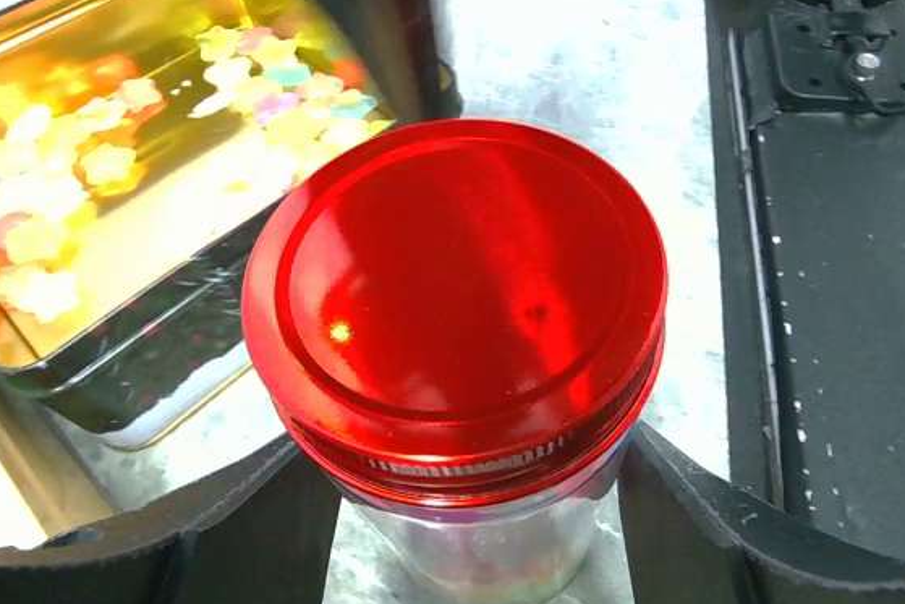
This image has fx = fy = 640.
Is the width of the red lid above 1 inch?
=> Yes
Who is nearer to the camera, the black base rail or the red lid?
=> The red lid
